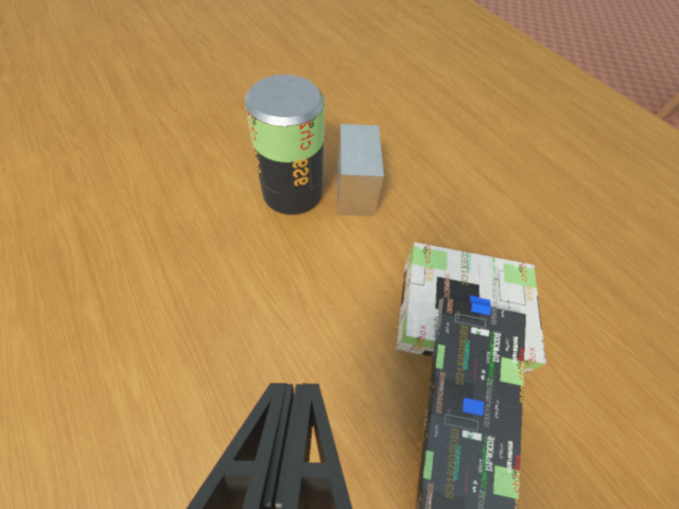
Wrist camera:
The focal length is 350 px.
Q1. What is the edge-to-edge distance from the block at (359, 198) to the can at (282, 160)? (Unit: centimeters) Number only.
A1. 1.7

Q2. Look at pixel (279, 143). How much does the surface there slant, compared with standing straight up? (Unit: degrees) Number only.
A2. 0

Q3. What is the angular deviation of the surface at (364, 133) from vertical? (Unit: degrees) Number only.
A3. 90

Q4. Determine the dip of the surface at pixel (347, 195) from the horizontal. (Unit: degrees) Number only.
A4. 90

